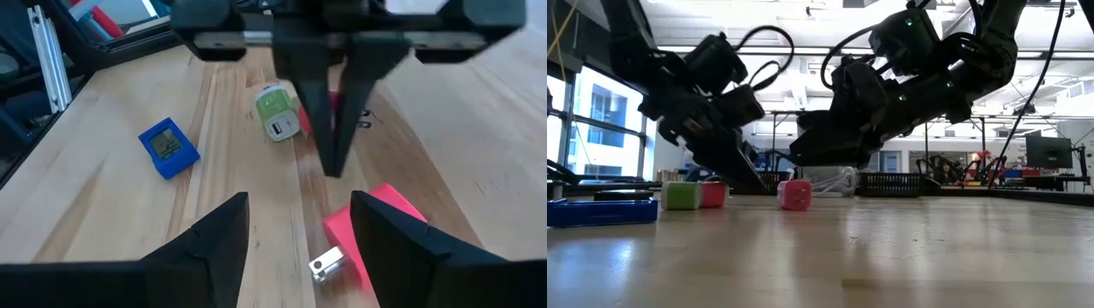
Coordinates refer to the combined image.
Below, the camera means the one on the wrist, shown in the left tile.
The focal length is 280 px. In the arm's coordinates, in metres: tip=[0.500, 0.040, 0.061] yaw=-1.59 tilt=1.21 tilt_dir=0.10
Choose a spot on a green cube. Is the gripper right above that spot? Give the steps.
Green cube: pixel (275, 111)
Spot straight below the gripper: (330, 264)
Offset right in the picture ≈ -0.021 m
Offset up in the picture ≈ 0.108 m
Picture right, in the arm's axes = (cos(yaw), sin(yaw)) = (cos(-1.59), sin(-1.59)) = (-0.019, -1.000)
Picture up, in the arm's axes = (-sin(yaw), cos(yaw)) = (1.000, -0.019)
Move = offset right * picture right + offset up * picture up = -0.021 * (-0.019, -1.000) + 0.108 * (1.000, -0.019) = (0.108, 0.019) m
Target = tip + move = (0.500, 0.040) + (0.108, 0.019) = (0.608, 0.059) m
Distance to move = sqrt(0.108^2 + 0.019^2) = 0.110 m
Lined up (within 0.02 m)? 0.110 >= 0.02, so no
